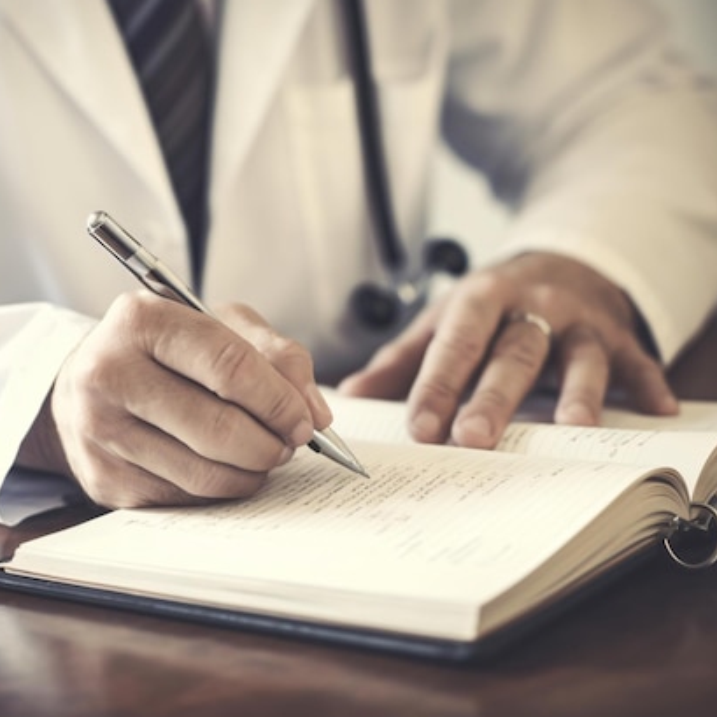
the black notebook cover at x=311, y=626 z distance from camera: 48.1 cm
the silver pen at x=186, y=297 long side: 14.0 cm
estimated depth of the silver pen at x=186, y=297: 60.8 cm
